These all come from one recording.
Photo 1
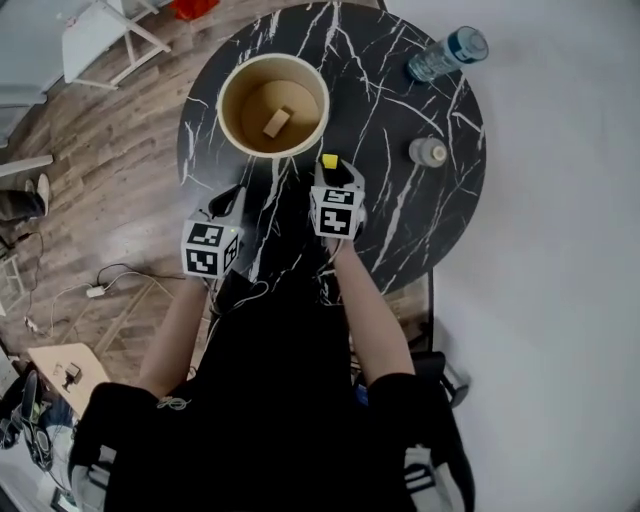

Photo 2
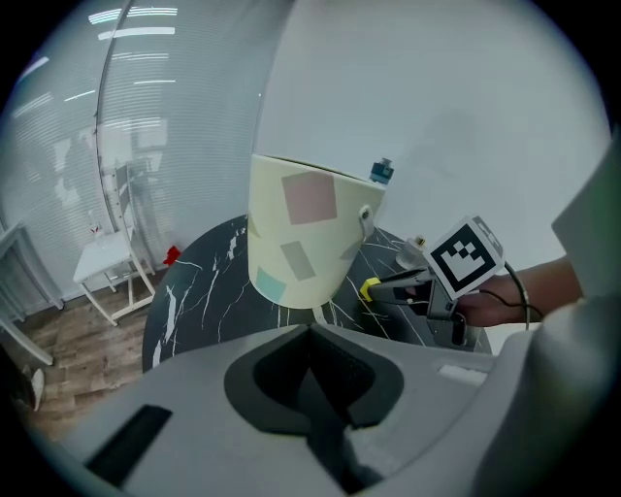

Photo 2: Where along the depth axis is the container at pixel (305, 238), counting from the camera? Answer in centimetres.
14.2 cm
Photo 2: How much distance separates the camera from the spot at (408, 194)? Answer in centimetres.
59.1 cm
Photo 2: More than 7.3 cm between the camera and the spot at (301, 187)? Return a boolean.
true
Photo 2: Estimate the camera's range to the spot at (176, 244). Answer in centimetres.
94.2 cm
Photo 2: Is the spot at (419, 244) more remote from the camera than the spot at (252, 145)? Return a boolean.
false
